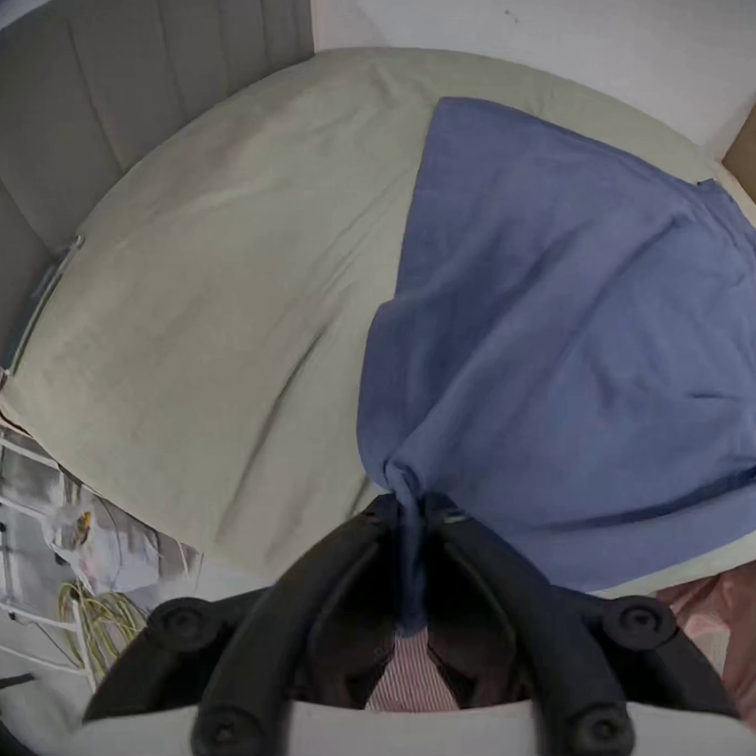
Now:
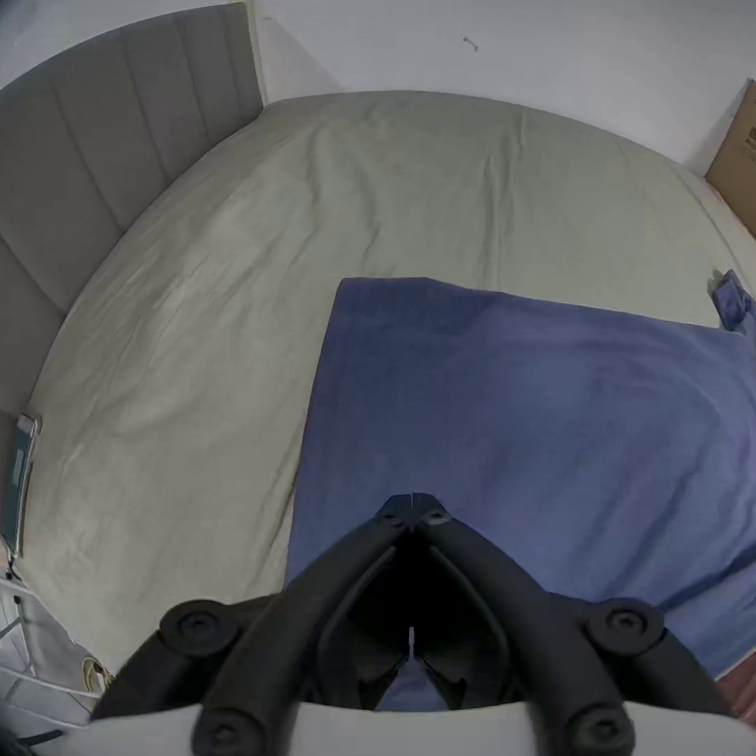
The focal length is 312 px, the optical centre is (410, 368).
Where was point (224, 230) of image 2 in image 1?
[301, 107]
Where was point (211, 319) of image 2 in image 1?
[295, 145]
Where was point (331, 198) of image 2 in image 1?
[398, 95]
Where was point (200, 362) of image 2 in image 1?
[284, 165]
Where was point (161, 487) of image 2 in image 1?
[224, 241]
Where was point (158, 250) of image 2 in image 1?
[232, 121]
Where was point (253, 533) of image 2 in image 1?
[328, 258]
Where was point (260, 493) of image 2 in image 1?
[341, 231]
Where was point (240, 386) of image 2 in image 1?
[326, 173]
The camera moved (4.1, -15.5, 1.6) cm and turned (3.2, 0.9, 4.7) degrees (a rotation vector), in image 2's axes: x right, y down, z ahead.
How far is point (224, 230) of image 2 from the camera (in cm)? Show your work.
Match in image 1: (301, 107)
Lens distortion: too large to triangulate
Depth ≈ 30.1 cm
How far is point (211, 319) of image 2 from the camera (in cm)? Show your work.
Match in image 1: (295, 145)
Lens distortion: too large to triangulate
Depth ≈ 23.9 cm
